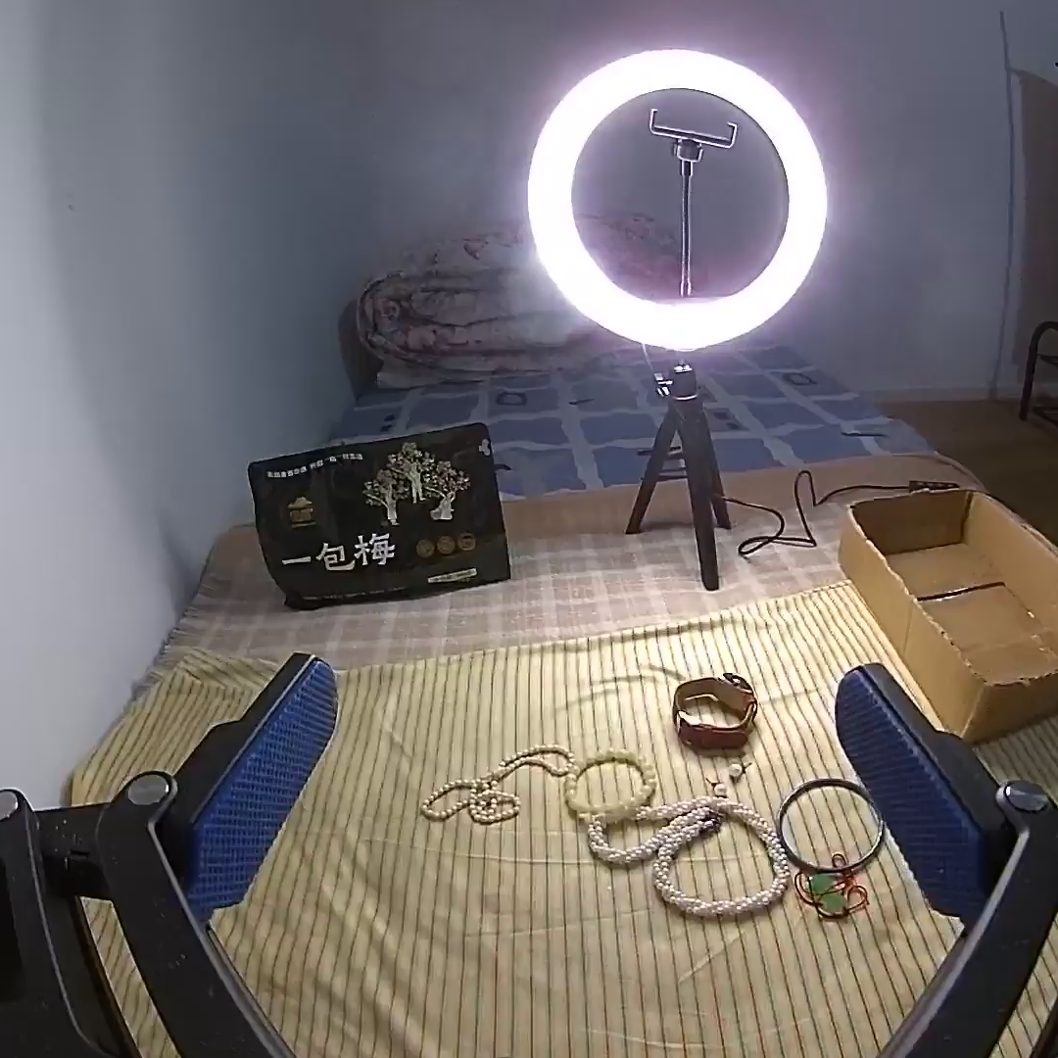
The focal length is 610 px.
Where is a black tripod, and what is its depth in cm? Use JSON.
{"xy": [687, 419], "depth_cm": 54.3}
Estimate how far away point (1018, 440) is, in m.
1.594
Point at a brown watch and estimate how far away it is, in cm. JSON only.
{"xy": [725, 689], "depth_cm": 41.2}
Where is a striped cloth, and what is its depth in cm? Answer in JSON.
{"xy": [409, 950], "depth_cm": 25.2}
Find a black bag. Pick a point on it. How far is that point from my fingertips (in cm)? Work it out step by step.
Where the fingertips would meet: pixel (578, 650), depth ≈ 13.1 cm
Black bag: pixel (399, 516), depth ≈ 54.4 cm
Ahead = object depth − fingertip depth = 54.4 − 13.1 = 41.3 cm
Right of the fingertips ≈ -16.7 cm
Down from the fingertips ≈ -1.3 cm
Total distance = √(ahead² + right² + down²) = √(41.3² + (-16.7)² + (-1.3)²) = 44.6 cm
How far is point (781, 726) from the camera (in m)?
0.387
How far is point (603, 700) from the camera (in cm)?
42.7
